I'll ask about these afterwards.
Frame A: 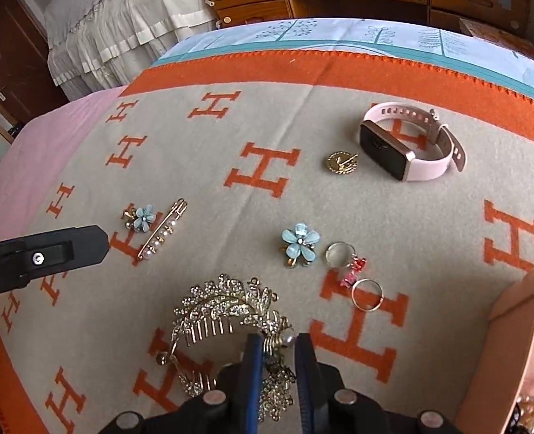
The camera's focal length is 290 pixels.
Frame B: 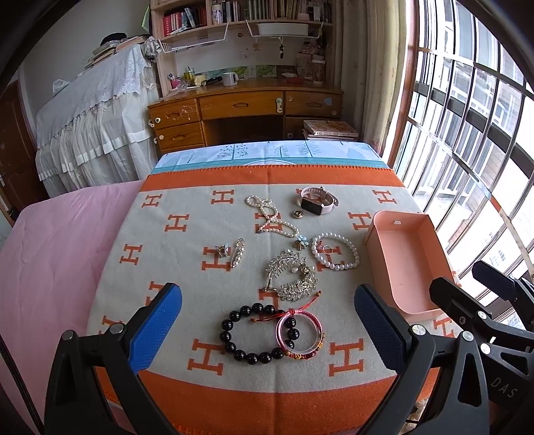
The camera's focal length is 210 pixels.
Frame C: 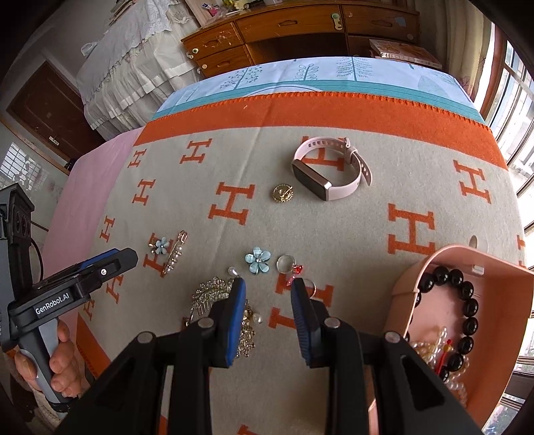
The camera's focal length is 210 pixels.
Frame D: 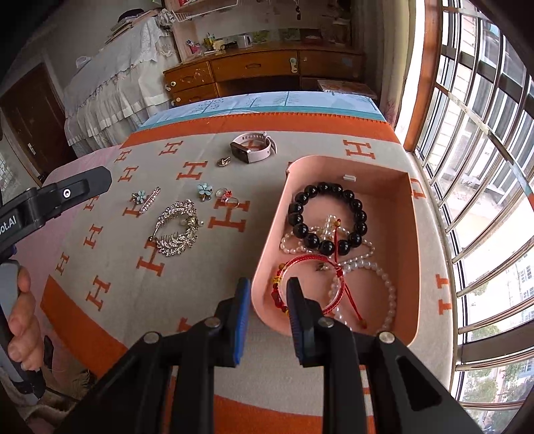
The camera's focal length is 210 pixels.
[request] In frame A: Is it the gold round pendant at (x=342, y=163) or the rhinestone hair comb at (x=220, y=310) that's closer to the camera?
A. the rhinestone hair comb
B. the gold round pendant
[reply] A
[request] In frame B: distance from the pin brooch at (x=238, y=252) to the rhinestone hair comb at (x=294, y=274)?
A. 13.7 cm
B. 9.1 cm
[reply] B
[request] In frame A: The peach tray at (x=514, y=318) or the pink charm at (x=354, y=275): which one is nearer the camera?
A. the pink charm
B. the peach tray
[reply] B
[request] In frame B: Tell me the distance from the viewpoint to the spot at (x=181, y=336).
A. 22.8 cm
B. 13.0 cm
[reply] A
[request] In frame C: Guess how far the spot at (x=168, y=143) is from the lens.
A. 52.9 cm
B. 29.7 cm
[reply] B
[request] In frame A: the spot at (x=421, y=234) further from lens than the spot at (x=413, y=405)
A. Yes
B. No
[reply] A
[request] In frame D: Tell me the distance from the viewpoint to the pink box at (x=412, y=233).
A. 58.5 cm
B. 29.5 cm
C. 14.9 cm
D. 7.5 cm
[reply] C
